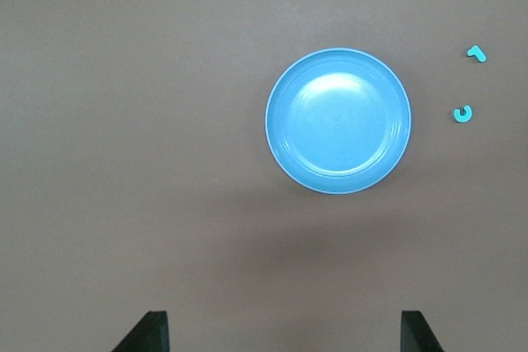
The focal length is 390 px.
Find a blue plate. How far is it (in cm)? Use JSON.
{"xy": [338, 118], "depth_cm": 54.8}
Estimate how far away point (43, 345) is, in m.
0.623
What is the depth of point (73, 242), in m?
0.590
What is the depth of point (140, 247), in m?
0.591
